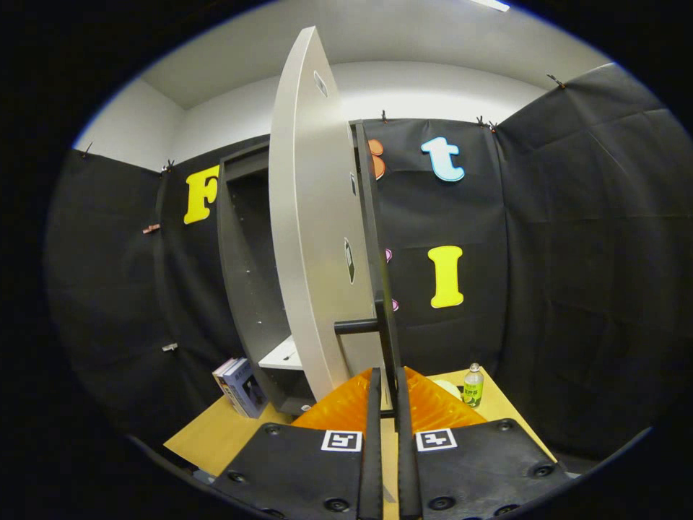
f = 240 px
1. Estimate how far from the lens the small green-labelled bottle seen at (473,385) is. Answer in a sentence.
The camera sees the small green-labelled bottle seen at (473,385) at a depth of 157 mm.
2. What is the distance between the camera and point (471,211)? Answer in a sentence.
By my estimate, point (471,211) is 282 mm from the camera.
